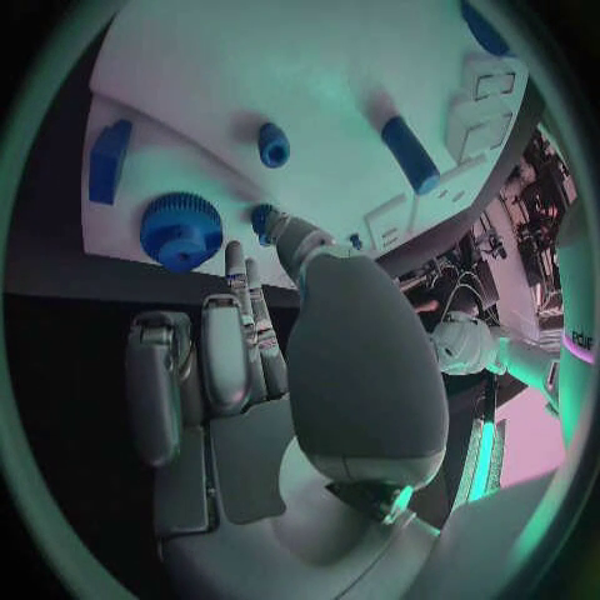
est. distance the surface at <150, 216> to the surface at <355, 234>: 20.9 centimetres
depth reading for the surface at <184, 188>: 8.0 centimetres
depth at the surface at <251, 195>: 10.7 centimetres
the surface at <355, 234> or the surface at <185, 186> farther away: The surface at <355, 234>
farther from lens, the surface at <418, 230> or the surface at <150, 216>: The surface at <418, 230>
dist the surface at <354, 241> to the surface at <251, 195>: 14.4 centimetres
point-to-point distance the surface at <185, 186>–the surface at <184, 188>: 0.1 centimetres
